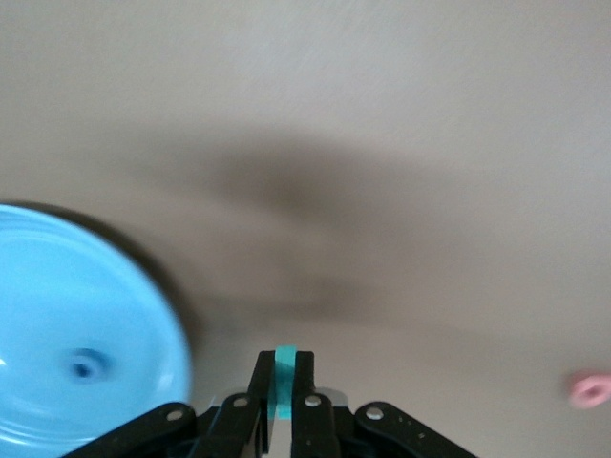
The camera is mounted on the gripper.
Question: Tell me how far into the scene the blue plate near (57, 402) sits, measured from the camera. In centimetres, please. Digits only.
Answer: 25.6

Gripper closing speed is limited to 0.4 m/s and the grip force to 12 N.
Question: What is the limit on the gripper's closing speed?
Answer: 0.4 m/s

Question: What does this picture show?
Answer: A robot gripper is over a pale surface, with a round blue dish-like object on one side and a small pink ring-like object on the other.

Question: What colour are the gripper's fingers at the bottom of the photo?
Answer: The gripper's fingers are black.

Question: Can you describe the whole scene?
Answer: The view looks down on a plain, light greyish surface with a soft, blurry shadow across it. A round, shiny blue object is partly in view at the left, and a small pink object with a hole is at the right edge. Black gripper fingers with a teal piece between them reach in from the bottom.

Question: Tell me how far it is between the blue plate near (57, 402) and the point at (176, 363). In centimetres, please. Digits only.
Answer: 10.4

